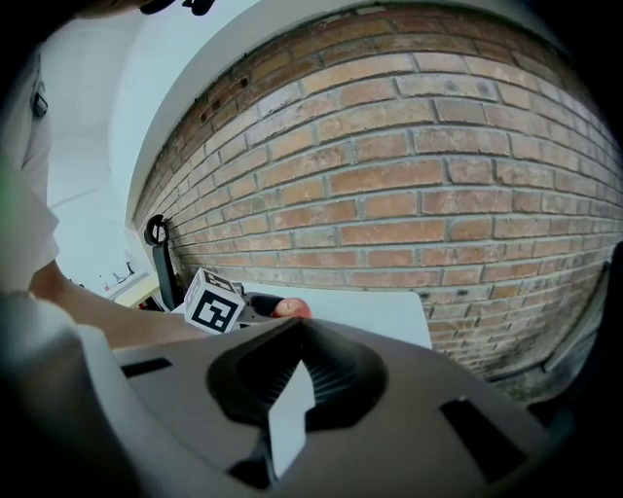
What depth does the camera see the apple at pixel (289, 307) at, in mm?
275
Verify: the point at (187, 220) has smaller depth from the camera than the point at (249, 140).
no
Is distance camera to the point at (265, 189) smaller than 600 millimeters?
yes
